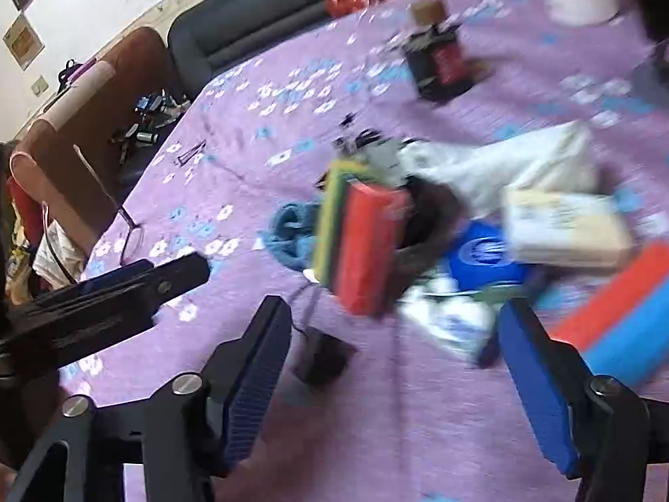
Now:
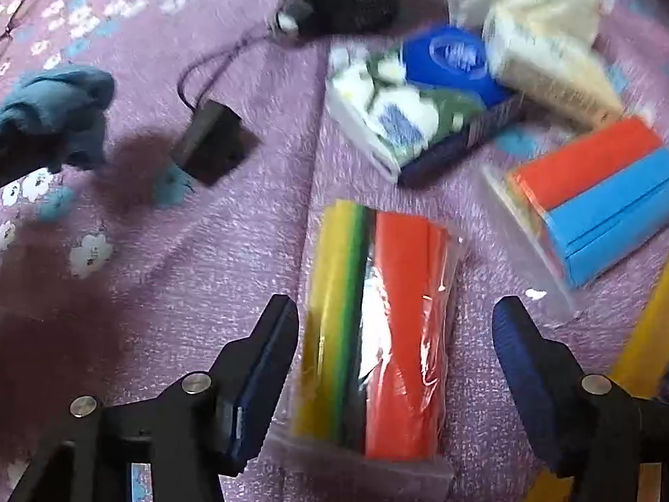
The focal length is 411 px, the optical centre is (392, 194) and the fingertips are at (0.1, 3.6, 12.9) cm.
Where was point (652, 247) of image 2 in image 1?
out of view
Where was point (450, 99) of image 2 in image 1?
[489, 293]
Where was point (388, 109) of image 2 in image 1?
[449, 320]
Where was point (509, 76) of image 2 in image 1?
[528, 259]
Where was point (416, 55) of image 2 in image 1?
[456, 263]
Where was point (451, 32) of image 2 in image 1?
[476, 229]
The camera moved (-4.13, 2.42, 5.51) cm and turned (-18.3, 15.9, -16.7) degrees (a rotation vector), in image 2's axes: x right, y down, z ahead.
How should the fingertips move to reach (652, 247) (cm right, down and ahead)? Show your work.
In image 1: out of view, so can't triangulate
Depth by eye ~ 15.4 cm
Right of the camera ~ 11.5 cm
Down from the camera ~ 2.4 cm
From the fingertips = (right, down, depth) - fingertips = (11.5, 2.4, 15.4) - (0.1, 3.6, 12.9) = (11.4, -1.2, 2.5) cm
Would the fingertips close on that exact spot? no
